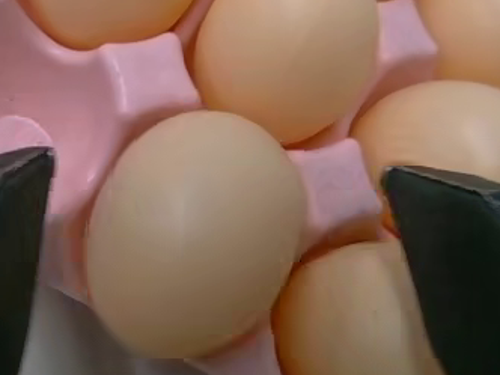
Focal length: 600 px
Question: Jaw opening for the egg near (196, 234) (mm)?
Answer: 36 millimetres

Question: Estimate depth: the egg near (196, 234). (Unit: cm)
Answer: 9.7 centimetres

